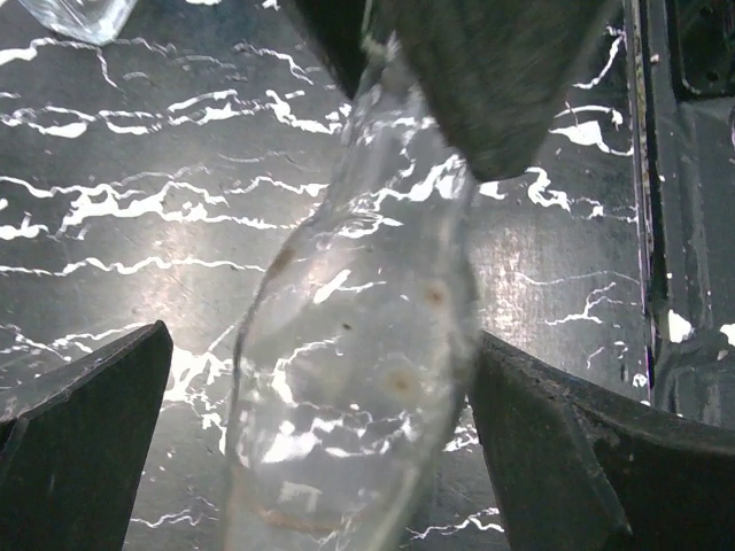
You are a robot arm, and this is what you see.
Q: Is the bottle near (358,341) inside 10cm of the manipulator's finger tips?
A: Yes.
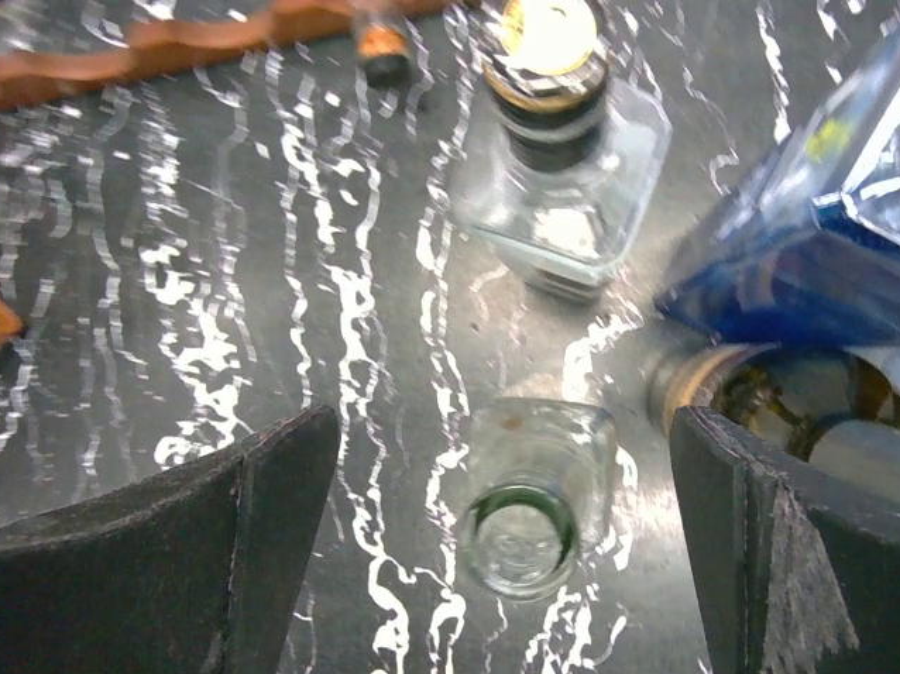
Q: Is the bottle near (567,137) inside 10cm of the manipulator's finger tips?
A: Yes.
